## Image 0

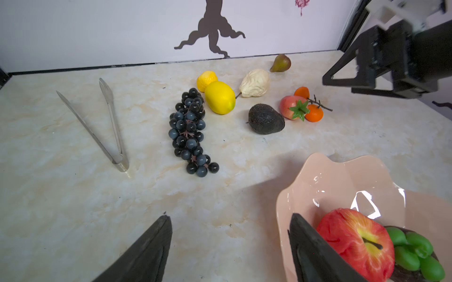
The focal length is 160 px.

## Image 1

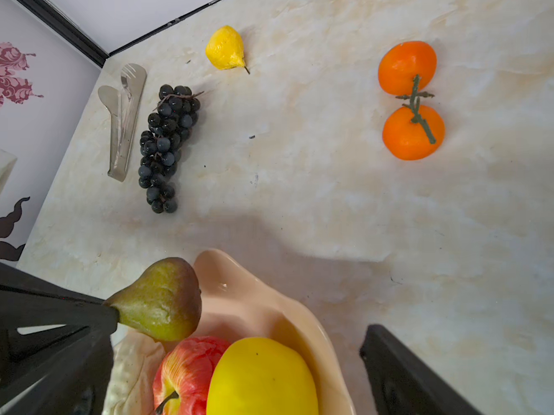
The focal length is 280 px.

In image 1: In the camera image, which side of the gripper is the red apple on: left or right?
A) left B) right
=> A
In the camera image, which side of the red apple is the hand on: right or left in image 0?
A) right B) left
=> B
